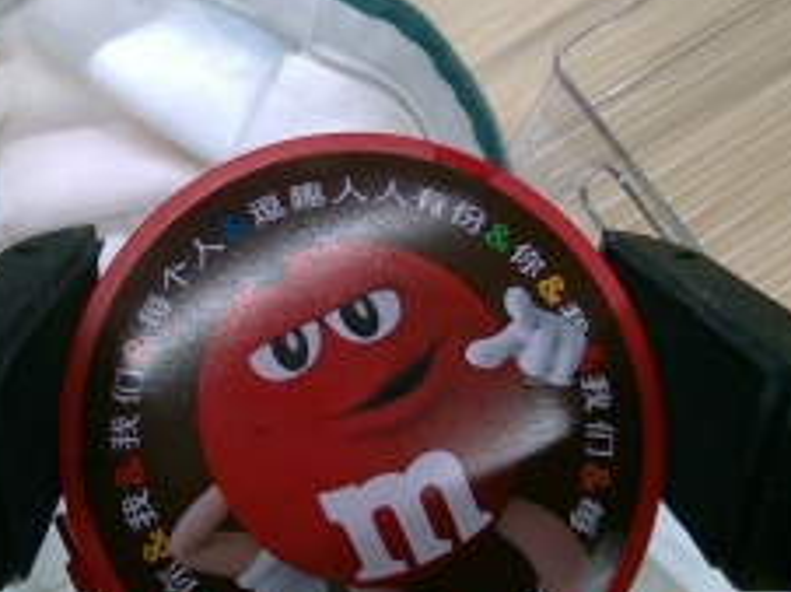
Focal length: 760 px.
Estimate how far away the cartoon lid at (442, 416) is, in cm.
7.3
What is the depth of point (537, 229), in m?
0.074
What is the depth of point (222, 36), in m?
0.270
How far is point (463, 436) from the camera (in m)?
0.071
